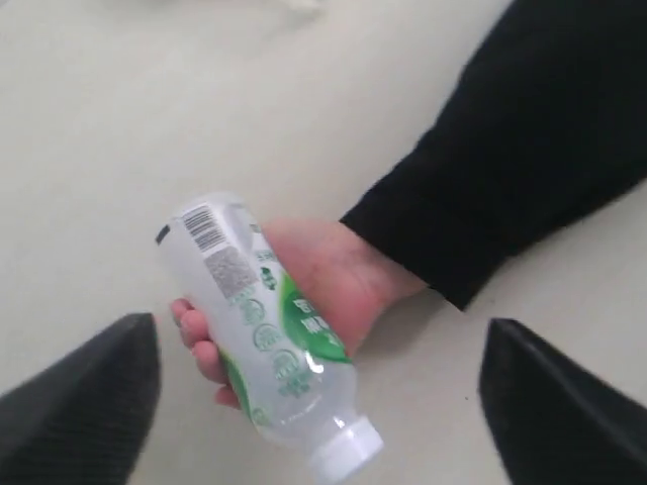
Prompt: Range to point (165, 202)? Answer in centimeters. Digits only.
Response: 40.0

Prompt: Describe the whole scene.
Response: A person's hand, reaching in from the right in a black sleeve, holds a white bottle with a green and white label and a barcode. The background is a plain, pale surface. Two blurry dark shapes, likely the gripper's fingers, show at the lower left and lower right edges.

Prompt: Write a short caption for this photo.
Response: Item held in an open hand

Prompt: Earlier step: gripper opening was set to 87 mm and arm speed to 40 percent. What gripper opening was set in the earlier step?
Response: The gripper opening was set to 87 mm.

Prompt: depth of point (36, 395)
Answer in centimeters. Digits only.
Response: 7.9

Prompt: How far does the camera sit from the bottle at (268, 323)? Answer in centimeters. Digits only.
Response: 21.8

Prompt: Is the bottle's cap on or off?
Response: The white cap is on the bottle.

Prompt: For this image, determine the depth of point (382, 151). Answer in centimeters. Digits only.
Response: 38.4

